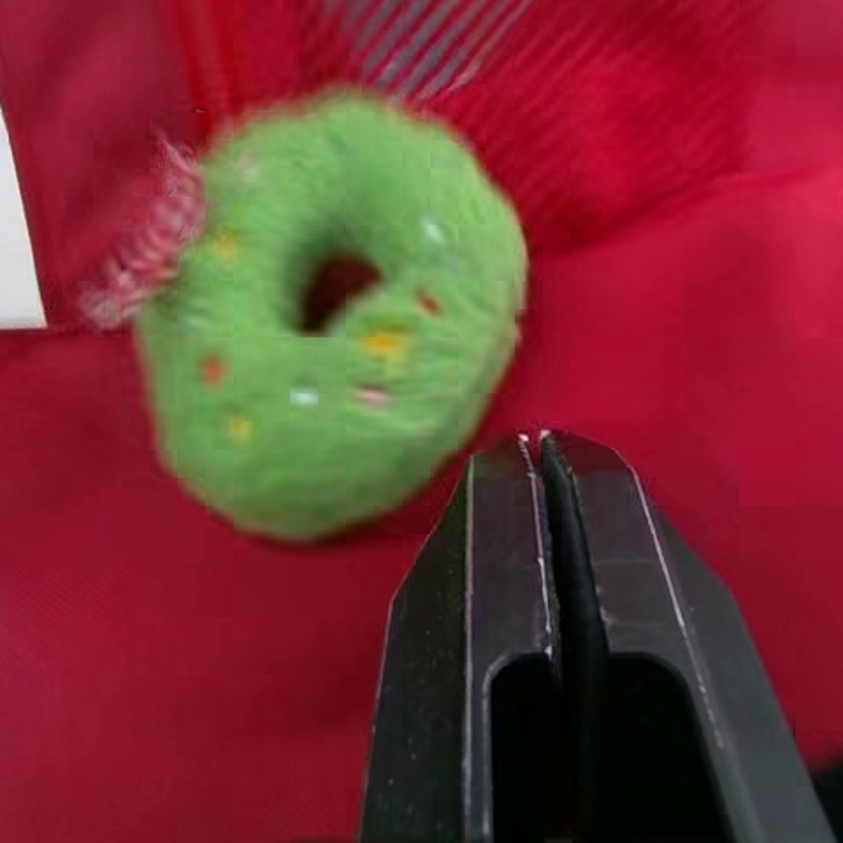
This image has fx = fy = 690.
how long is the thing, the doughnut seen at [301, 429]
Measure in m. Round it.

Approximately 0.07 m.

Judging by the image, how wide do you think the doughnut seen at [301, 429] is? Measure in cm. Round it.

I'd say 5 cm.

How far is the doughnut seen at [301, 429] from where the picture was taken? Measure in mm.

89 mm or so.

